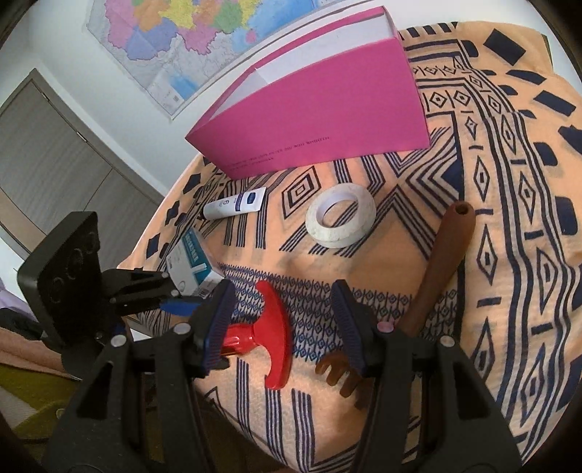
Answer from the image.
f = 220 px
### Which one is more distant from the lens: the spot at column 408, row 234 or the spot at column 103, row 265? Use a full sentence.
Of the spot at column 408, row 234 and the spot at column 103, row 265, the camera is farther from the spot at column 103, row 265.

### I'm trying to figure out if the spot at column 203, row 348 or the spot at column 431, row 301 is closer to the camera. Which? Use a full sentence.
Between the spot at column 431, row 301 and the spot at column 203, row 348, the nearer to the camera turns out to be the spot at column 203, row 348.

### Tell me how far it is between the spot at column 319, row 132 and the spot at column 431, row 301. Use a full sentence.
distance from the spot at column 319, row 132 to the spot at column 431, row 301 is roughly 0.174 meters

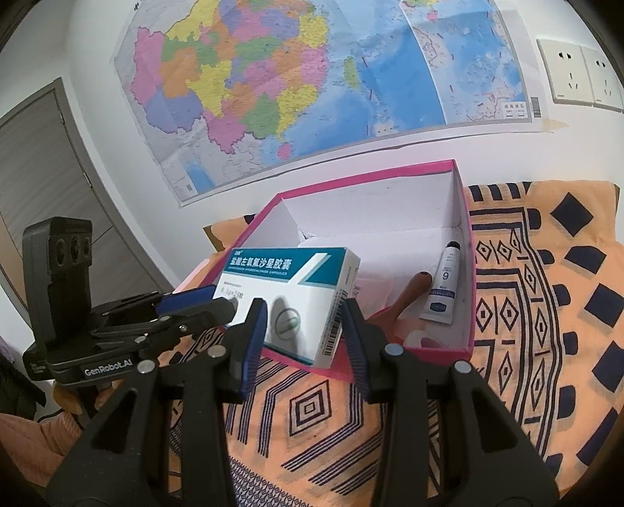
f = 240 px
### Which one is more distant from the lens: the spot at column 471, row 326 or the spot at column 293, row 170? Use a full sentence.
Of the spot at column 471, row 326 and the spot at column 293, row 170, the camera is farther from the spot at column 293, row 170.

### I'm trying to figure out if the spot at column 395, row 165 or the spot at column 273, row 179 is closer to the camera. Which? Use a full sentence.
Between the spot at column 273, row 179 and the spot at column 395, row 165, the nearer to the camera turns out to be the spot at column 395, row 165.

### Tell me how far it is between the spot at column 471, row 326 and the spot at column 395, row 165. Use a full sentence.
distance from the spot at column 471, row 326 to the spot at column 395, row 165 is roughly 0.278 meters

